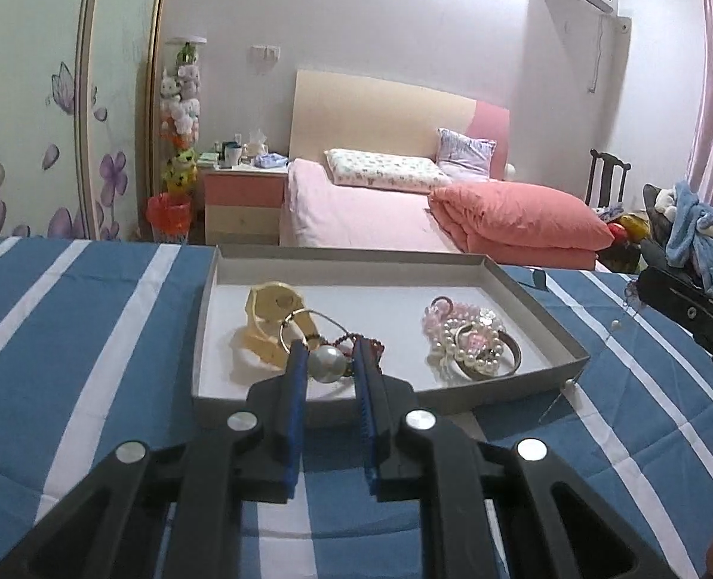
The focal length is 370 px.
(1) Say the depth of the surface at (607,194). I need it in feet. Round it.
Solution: 7 feet.
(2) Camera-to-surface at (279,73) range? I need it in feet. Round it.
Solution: 6 feet.
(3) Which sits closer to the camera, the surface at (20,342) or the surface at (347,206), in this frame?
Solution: The surface at (20,342).
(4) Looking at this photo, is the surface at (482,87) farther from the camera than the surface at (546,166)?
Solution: No.
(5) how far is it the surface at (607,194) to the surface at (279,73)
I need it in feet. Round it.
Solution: 8 feet.
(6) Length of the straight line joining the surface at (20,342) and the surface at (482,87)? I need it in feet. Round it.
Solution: 9 feet.
